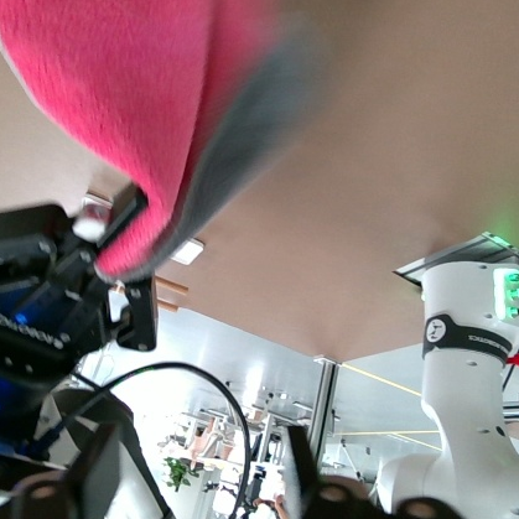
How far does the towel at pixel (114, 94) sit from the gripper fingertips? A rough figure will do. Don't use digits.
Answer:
fourteen centimetres
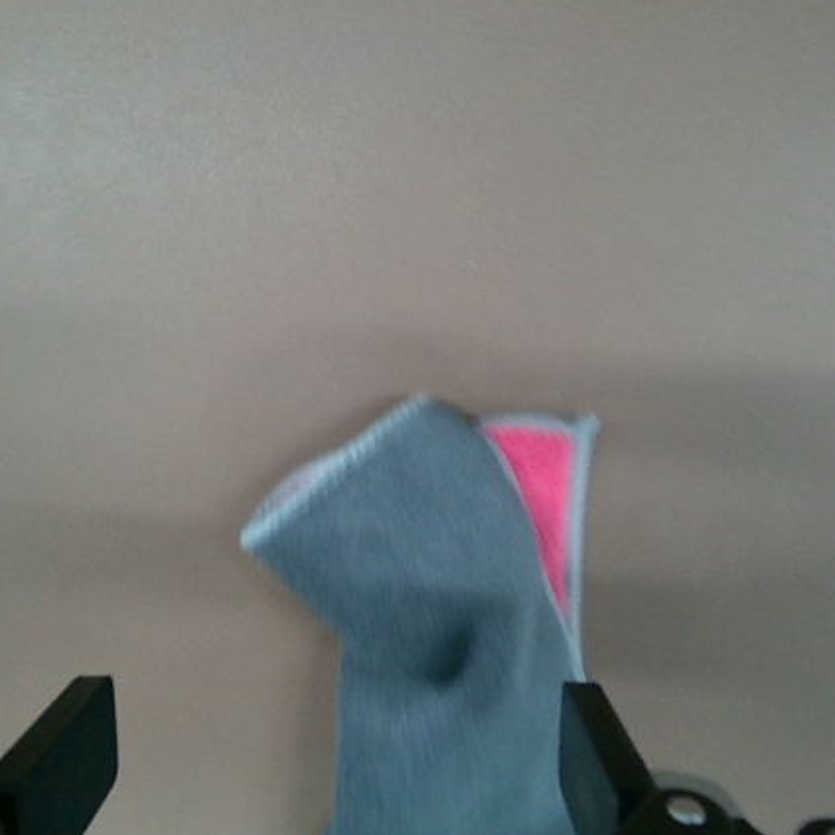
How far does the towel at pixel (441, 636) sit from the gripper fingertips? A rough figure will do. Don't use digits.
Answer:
ten centimetres
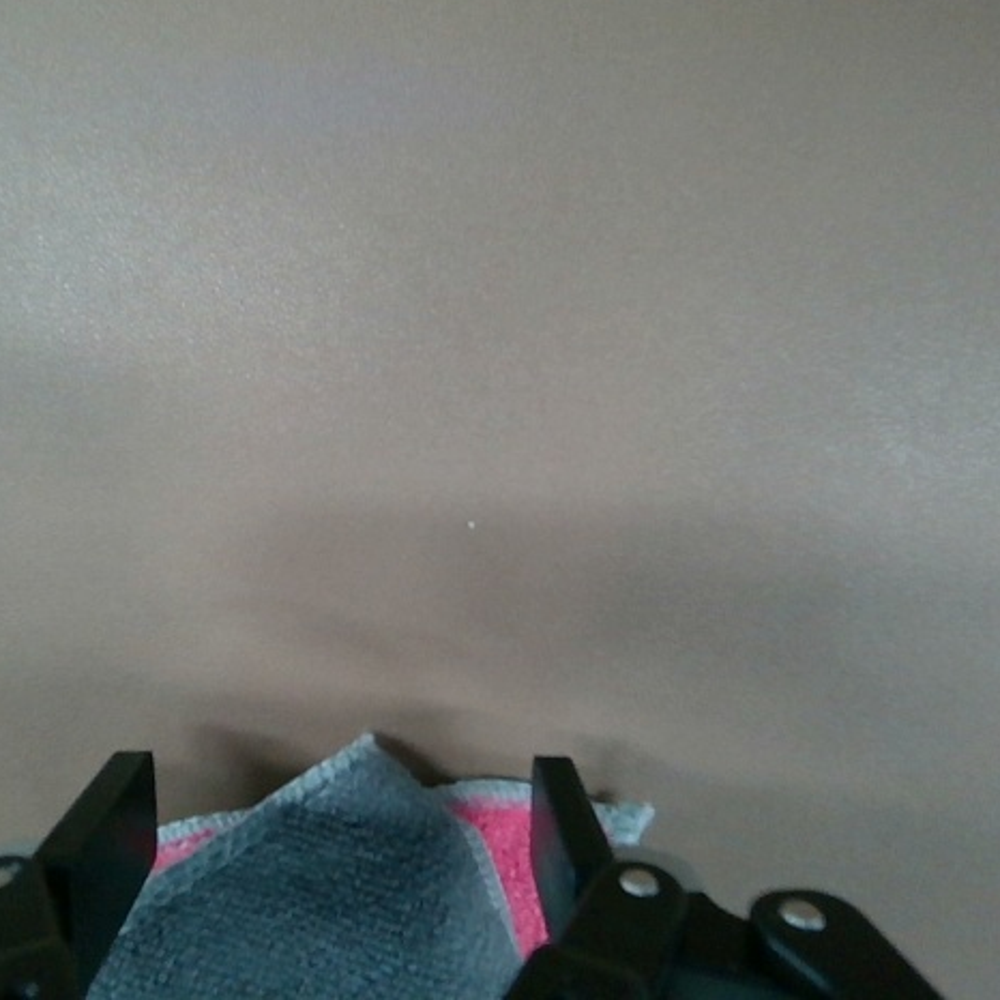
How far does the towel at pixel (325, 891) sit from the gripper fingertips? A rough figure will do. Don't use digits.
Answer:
two centimetres
